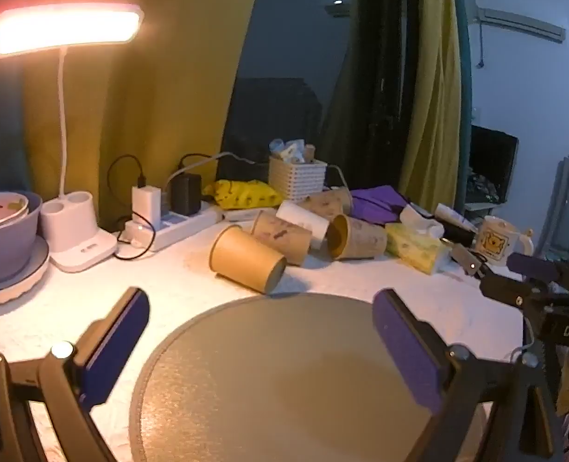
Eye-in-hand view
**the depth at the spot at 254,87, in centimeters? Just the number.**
96.8

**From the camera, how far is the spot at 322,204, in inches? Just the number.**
20.2

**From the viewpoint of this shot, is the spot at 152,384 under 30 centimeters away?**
Yes.

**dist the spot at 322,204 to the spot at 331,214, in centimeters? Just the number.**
4.3

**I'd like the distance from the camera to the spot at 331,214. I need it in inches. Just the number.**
18.8

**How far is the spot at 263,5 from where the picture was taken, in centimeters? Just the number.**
106.7

